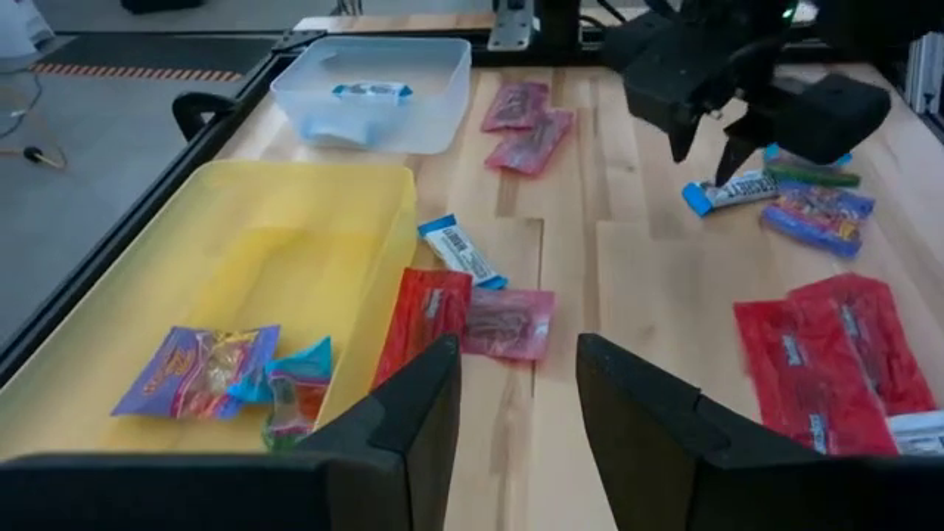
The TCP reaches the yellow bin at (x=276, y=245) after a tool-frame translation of 18.4 cm to the left, 6.5 cm down and 29.8 cm forward.
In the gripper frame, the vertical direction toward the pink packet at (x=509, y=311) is down.
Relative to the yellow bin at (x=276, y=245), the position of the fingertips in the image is lower.
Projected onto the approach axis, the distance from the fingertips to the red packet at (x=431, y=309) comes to 21.1 cm.
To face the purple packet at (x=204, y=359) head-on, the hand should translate 19.5 cm to the left and 11.1 cm down.
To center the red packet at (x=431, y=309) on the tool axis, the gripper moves 4.2 cm to the left and 8.5 cm down.
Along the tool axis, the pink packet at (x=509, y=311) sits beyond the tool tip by 21.0 cm.
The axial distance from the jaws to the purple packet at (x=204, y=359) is 18.4 cm.
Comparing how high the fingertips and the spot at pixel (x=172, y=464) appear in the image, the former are higher.
